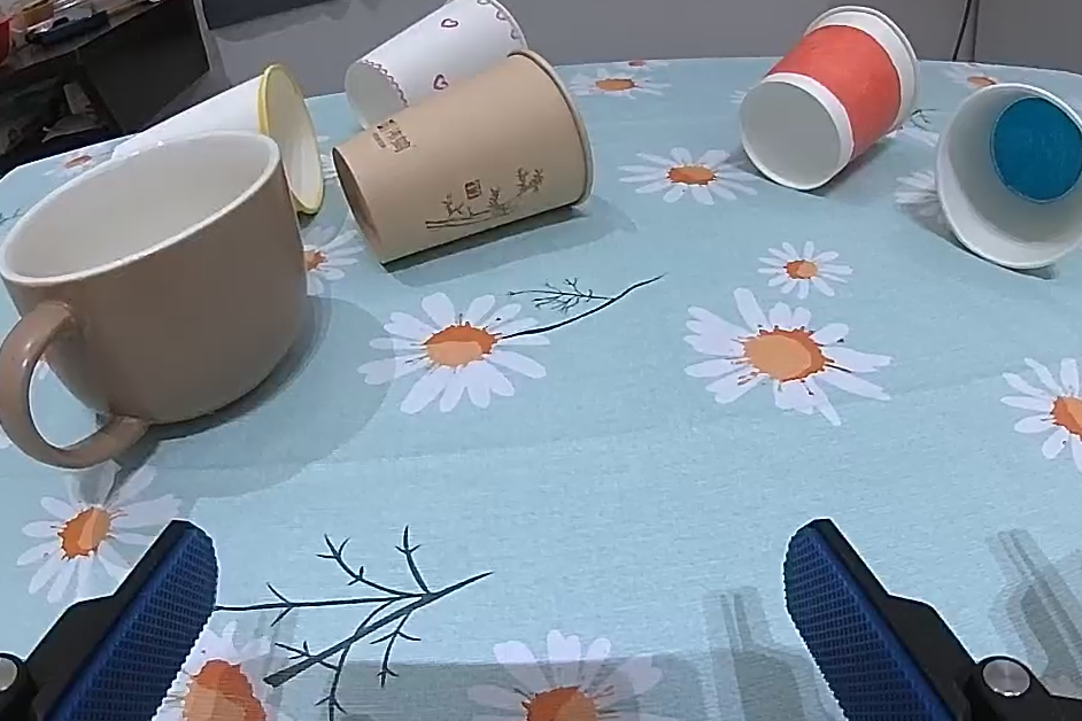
<question>is the brown cup @ x=488, y=153 thinner than 9 centimetres across
Answer yes or no.</question>
<answer>Yes</answer>
<question>I need to know which of the brown cup @ x=488, y=153 and the beige ceramic mug @ x=156, y=278 is farther from the camera.</question>
<answer>The brown cup</answer>
<question>Estimate how far the brown cup @ x=488, y=153 lies from the beige ceramic mug @ x=156, y=278 in the physical scene. In cm, please.</question>
<answer>13.4 centimetres</answer>
<question>Looking at this picture, how long is the brown cup @ x=488, y=153 in cm?</question>
<answer>9.3 centimetres</answer>
